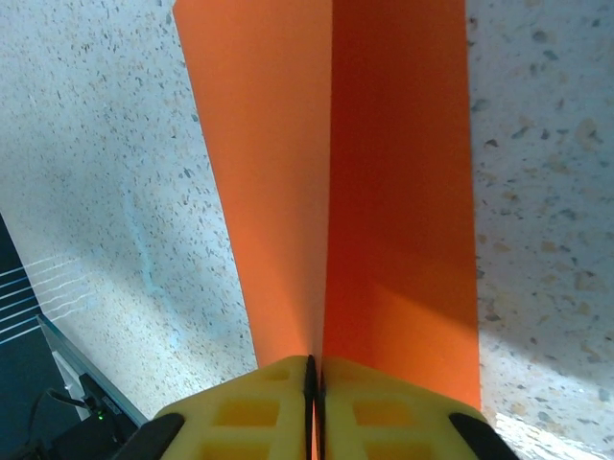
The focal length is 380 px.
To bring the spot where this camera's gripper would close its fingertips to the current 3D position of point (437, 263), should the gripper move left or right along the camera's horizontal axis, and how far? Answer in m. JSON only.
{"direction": "right", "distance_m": 0.031}

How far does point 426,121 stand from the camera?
83 mm

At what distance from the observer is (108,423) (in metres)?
0.434

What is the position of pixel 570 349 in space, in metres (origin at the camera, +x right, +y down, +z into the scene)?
(0.058, 0.026, 0.082)

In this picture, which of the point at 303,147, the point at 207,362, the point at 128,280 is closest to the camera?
the point at 303,147

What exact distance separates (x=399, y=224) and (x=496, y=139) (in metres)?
0.029

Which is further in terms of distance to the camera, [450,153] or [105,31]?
[105,31]

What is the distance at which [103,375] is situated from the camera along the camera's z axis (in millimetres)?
448

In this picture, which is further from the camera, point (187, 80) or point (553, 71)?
point (187, 80)

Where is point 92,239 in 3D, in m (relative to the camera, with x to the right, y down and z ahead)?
(-0.165, 0.004, 0.285)

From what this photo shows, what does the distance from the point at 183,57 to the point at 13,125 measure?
28.3cm

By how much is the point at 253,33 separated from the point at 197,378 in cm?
20.7

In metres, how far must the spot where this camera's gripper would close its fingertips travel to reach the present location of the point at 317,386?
0.011

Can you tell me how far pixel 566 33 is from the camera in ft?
0.213

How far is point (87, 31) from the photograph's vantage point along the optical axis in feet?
0.584

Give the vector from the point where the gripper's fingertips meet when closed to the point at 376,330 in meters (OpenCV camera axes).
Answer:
(0.018, -0.007, 0.013)

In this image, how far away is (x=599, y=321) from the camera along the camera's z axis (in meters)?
0.077

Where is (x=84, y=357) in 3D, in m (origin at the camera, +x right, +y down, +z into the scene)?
(-0.291, 0.162, 0.484)

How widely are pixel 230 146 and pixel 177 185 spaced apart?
0.051m

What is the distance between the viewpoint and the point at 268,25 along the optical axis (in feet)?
0.341

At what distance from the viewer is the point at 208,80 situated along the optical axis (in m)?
0.130

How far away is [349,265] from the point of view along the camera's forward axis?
104 mm

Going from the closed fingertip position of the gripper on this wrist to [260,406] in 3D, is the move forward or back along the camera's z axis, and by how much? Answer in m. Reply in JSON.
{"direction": "back", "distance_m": 0.023}

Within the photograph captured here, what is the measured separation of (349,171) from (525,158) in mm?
39

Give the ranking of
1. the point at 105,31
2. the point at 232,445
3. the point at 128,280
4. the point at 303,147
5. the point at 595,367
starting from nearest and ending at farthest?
the point at 232,445
the point at 595,367
the point at 303,147
the point at 105,31
the point at 128,280

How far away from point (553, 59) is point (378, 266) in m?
0.058
